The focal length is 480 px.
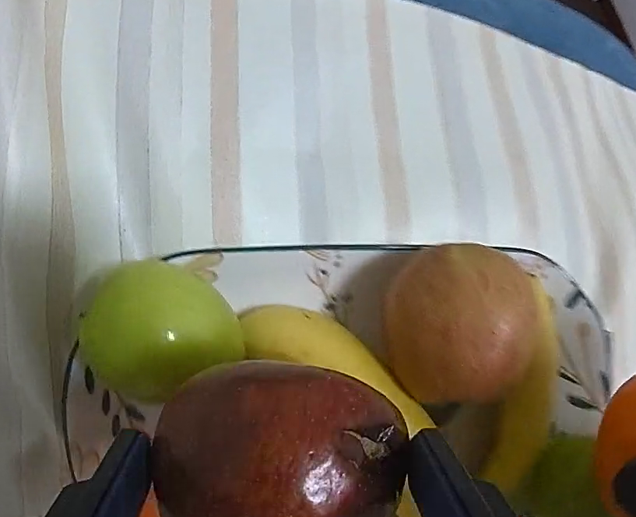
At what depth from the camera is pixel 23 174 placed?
15.6cm

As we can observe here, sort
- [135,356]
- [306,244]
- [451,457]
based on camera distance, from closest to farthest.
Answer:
[451,457], [135,356], [306,244]

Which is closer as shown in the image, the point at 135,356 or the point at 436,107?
the point at 135,356

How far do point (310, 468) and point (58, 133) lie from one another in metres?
0.166

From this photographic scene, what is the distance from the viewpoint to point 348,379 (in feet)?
0.353

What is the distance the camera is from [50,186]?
0.545 ft

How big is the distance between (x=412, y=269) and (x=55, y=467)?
0.551 ft

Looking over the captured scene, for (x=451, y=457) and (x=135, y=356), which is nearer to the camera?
(x=451, y=457)

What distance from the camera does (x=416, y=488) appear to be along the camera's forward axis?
0.328ft

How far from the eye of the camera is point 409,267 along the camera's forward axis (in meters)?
0.180

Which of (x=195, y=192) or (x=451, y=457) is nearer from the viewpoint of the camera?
(x=451, y=457)

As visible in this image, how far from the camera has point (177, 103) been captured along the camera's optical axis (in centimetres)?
19.8

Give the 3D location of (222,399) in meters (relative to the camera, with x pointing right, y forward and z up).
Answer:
(-0.020, 0.095, -0.029)

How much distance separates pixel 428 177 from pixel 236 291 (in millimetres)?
110

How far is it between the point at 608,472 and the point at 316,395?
4.29 inches

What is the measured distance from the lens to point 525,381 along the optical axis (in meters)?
0.197

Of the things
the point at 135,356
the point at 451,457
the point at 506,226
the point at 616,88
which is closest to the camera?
the point at 451,457

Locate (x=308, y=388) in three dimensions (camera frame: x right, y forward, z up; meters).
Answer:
(-0.002, 0.098, -0.027)

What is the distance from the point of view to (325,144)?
0.218 metres

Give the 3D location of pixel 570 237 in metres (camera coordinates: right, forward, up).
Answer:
(0.146, 0.248, 0.015)

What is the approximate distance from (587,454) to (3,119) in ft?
0.913

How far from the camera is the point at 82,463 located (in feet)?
0.560

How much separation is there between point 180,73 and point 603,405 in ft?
0.883
